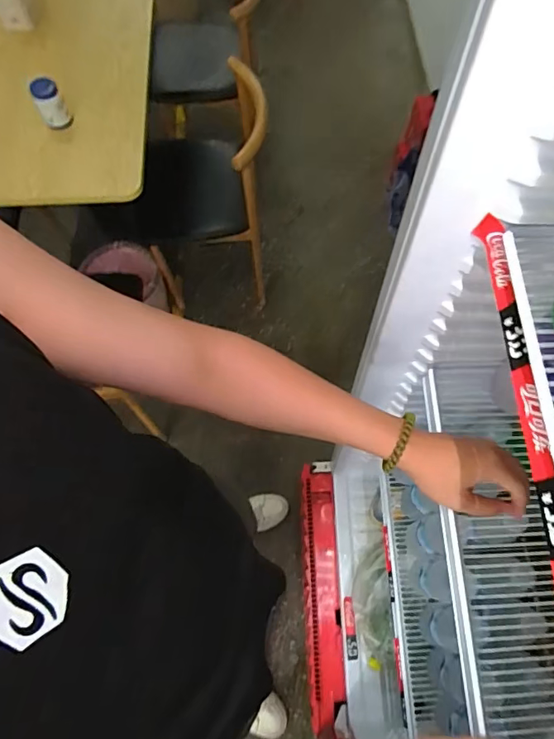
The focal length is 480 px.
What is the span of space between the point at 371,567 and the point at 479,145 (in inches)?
33.62

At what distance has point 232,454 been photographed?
5.843 feet

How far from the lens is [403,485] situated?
2.902 feet

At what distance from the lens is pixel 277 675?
1355 millimetres

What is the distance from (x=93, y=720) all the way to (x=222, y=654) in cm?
11.0

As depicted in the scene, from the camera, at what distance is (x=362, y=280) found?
1.889 metres

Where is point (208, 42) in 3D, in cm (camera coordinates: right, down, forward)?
(-22.9, -114.9, 178.0)

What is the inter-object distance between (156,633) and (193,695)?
6.2 centimetres

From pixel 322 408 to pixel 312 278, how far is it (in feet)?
5.061

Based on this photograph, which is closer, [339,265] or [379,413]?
[379,413]

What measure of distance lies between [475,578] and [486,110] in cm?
53.8

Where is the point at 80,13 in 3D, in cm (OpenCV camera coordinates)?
(-54.1, -99.5, 145.8)

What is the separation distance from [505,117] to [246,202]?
1229mm

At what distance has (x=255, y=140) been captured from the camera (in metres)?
1.271

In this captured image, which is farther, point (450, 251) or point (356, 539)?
point (356, 539)

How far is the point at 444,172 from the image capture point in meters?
0.340

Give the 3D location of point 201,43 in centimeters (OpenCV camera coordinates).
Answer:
(-25.5, -114.5, 178.2)

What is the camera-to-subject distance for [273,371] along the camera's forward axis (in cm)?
47.6

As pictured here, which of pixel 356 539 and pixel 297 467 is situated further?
pixel 297 467

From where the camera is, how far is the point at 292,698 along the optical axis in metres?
1.320

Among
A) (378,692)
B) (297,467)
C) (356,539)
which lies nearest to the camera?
(378,692)

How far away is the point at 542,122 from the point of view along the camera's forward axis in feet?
0.921

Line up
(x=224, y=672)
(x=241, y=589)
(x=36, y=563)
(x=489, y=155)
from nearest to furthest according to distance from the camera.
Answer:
1. (x=36, y=563)
2. (x=489, y=155)
3. (x=224, y=672)
4. (x=241, y=589)
